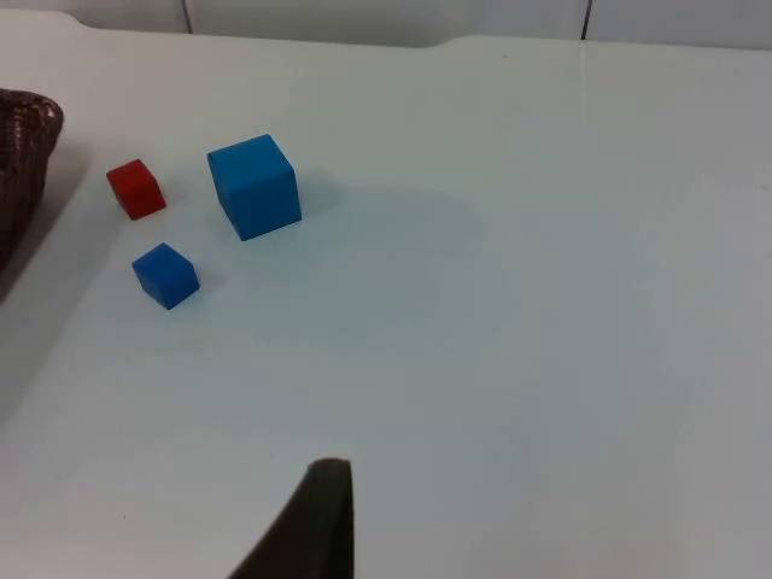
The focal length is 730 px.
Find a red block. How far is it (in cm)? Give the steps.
Location: (135, 186)
Edge pixels: (125, 165), (148, 214)
Apparent size = sqrt((148 - 125)^2 + (214 - 165)^2) = 54 px
Real size ≈ 4.0 cm
Depth = focal length * real size / apparent size = 730 * 4.0 / 54 = 54.1 cm
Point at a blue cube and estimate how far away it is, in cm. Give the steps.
Location: (253, 175)
Edge pixels: (242, 143), (271, 230)
Apparent size = sqrt((271 - 242)^2 + (230 - 143)^2) = 92 px
Real size ≈ 6.6 cm
Depth = focal length * real size / apparent size = 730 * 6.6 / 92 = 52.4 cm
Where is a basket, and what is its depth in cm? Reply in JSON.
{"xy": [30, 117], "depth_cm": 54.0}
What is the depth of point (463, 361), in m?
0.474
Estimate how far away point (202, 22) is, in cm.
76.6
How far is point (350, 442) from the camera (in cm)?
43.6
